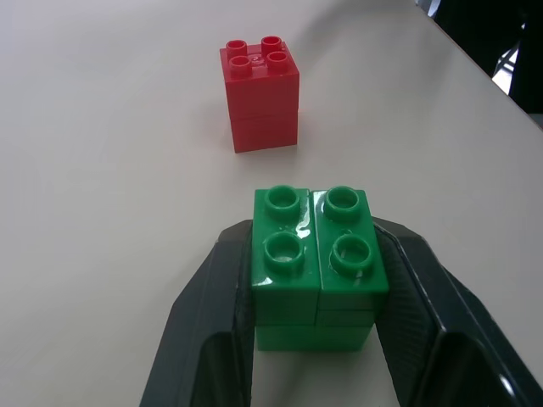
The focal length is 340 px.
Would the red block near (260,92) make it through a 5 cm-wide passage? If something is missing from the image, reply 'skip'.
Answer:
Yes
